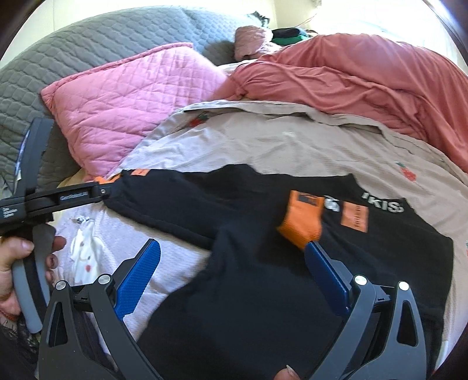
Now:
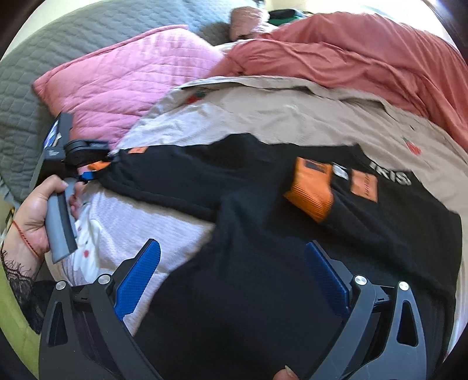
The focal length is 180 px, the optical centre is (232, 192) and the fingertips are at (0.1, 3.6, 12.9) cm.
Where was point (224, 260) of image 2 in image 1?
[218, 286]
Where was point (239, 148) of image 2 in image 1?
[236, 178]
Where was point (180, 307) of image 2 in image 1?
[176, 325]
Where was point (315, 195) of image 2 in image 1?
[305, 229]
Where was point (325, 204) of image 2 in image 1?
[313, 237]
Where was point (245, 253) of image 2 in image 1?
[237, 280]
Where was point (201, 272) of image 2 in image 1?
[197, 296]
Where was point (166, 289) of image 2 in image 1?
[164, 309]
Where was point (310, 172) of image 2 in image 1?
[302, 205]
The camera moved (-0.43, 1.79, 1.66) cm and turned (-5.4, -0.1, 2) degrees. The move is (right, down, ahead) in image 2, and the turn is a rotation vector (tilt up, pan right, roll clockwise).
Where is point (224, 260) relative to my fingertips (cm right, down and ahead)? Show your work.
Same point in image 1: (218, 286)
Lens distortion: too large to triangulate
Depth by eye ≈ 16.0 cm
Right of the camera ≈ -0.8 cm
Down from the camera ≈ 6.4 cm
From the fingertips = (right, down, depth) − fingertips = (-0.8, 6.4, 16.0) − (0.1, 3.6, 12.9) = (-0.9, 2.8, 3.1) cm
Between the fingers? no
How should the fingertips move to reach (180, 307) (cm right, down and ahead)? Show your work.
Same point in image 1: (176, 325)
Lens distortion: too large to triangulate
Depth by eye ≈ 13.0 cm
Right of the camera ≈ -4.6 cm
Down from the camera ≈ 10.1 cm
From the fingertips = (right, down, depth) − fingertips = (-4.6, 10.1, 13.0) − (0.1, 3.6, 12.9) = (-4.7, 6.5, 0.1) cm
Between the fingers? no
